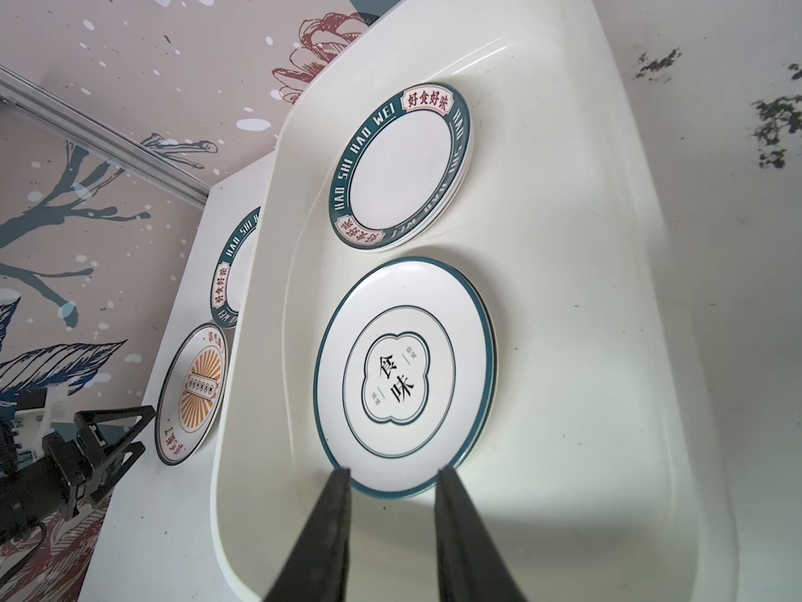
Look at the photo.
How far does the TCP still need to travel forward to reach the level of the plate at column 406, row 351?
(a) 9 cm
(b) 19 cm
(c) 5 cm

b

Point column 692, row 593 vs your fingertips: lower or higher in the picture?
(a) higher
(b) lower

b

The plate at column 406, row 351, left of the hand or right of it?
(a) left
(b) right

b

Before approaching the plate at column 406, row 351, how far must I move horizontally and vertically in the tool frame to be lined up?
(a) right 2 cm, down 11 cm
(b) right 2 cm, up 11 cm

a

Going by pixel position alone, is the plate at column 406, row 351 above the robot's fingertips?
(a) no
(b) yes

b

